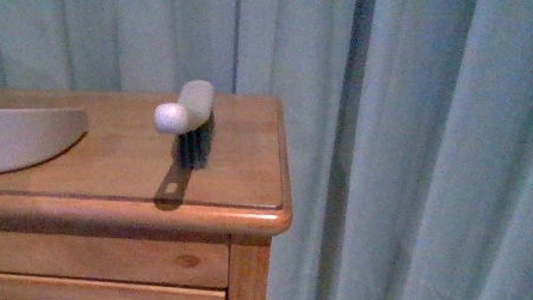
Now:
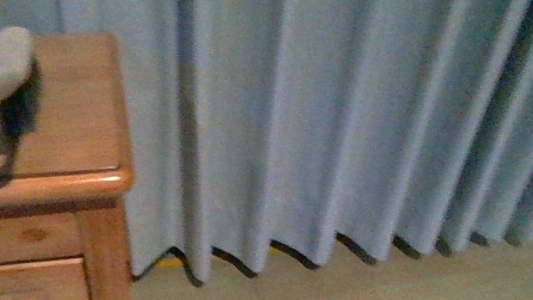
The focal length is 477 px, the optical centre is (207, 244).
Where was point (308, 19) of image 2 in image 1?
[481, 99]
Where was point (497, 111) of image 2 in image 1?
out of view
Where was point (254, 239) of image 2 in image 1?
out of view
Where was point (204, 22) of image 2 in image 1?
[371, 94]
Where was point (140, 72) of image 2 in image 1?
[299, 136]
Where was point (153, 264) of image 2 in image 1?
out of view
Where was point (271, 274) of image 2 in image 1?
out of view
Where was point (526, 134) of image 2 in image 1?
out of view
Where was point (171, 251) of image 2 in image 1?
out of view
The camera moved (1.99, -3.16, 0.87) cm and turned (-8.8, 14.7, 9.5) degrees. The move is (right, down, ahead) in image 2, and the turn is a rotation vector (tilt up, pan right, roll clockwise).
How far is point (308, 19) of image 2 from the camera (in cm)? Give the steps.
Same point in image 1: (481, 99)
Lens distortion: small
Without the rotation = (481, 99) rotated by (8.8, -14.7, -9.5) degrees = (317, 1)
Disparity in y = 1 - 19 = -18 px
Pixels from centre = 1 - 244 = -243 px
Depth = (focal length * move down - pixels from centre * move ahead) / disparity = (477 * (-3.16) - (-243) * 0.87) / (-18) = (-1507.32 - (-211.41)) / (-18) = -1295.91 / (-18) = 72.0 cm
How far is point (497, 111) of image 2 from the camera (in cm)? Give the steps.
Same point in image 1: out of view, so can't triangulate
Depth by eye ≈ 86.8 cm
